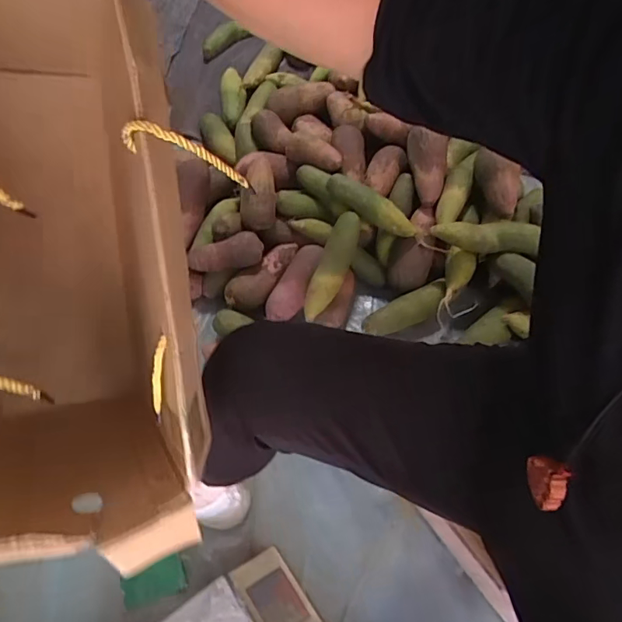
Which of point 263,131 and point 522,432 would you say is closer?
point 522,432

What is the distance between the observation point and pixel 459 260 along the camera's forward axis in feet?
3.017

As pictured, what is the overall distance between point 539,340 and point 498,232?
38.3 centimetres

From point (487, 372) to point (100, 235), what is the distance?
454mm

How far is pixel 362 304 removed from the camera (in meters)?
0.997

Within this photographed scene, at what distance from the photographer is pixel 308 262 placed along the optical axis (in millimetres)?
947

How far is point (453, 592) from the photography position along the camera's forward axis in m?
0.718

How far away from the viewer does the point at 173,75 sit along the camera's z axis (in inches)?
53.18

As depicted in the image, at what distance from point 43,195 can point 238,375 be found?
11.30 inches

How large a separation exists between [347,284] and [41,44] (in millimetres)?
620

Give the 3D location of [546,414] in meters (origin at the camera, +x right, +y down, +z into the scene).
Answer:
(0.234, 0.103, 0.485)

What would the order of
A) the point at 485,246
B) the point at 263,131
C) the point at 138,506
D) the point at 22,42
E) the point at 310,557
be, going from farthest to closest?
the point at 263,131
the point at 485,246
the point at 310,557
the point at 22,42
the point at 138,506

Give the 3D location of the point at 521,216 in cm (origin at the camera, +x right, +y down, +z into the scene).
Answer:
(39.7, -17.8, 92.2)

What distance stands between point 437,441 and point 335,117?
90.5 centimetres

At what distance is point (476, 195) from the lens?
0.925 meters

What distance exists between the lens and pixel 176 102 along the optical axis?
135.7 cm

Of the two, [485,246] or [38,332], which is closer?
[38,332]

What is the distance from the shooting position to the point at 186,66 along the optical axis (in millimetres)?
1363

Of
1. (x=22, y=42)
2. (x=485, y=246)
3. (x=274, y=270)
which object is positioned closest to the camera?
(x=22, y=42)

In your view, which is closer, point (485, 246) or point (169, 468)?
point (169, 468)

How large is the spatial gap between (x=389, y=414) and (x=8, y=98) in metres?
0.491

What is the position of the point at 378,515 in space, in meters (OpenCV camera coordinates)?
(0.107, 0.327, 0.781)

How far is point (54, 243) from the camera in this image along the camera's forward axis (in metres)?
0.525
